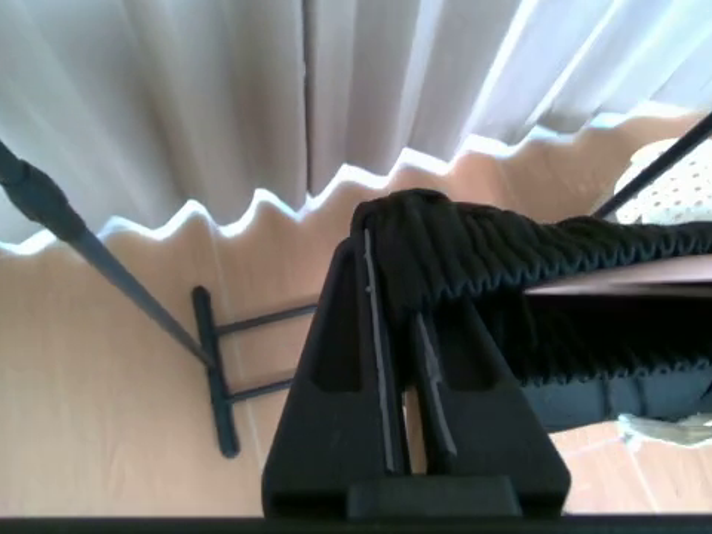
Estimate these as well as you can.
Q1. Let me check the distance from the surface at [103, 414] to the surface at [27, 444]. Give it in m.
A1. Best guess: 0.163 meters.

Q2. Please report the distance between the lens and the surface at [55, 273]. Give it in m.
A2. Estimated at 1.173 meters.

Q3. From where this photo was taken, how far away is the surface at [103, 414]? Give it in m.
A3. About 1.059 meters.

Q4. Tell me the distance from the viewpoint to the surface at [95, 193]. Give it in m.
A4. The surface at [95, 193] sits about 0.995 meters away.

